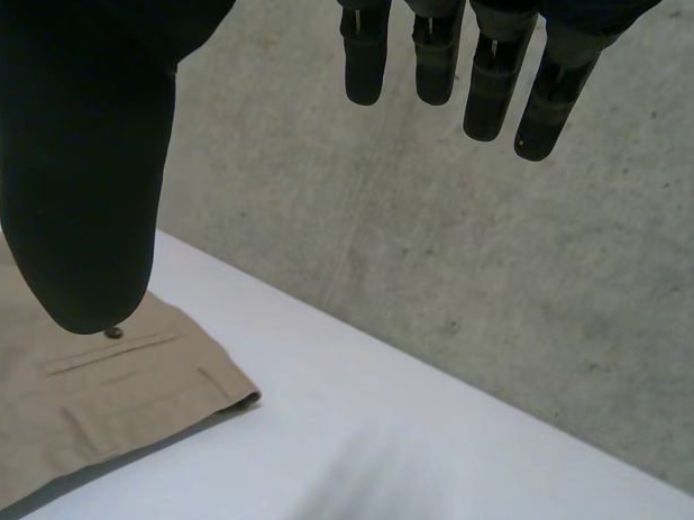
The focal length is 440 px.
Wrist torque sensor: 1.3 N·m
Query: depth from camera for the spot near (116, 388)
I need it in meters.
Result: 0.383 m
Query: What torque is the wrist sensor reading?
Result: 1.3 N·m
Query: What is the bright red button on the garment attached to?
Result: The button is dark, not bright red.
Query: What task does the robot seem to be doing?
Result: It seems to be handling a garment laid on a white surface, perhaps to fold it.
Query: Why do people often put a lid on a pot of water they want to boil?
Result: A lid keeps heat in, so the water boils sooner.
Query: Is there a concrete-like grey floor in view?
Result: Yes, a speckled grey floor is in view.
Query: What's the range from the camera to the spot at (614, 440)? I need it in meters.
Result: 0.618 m
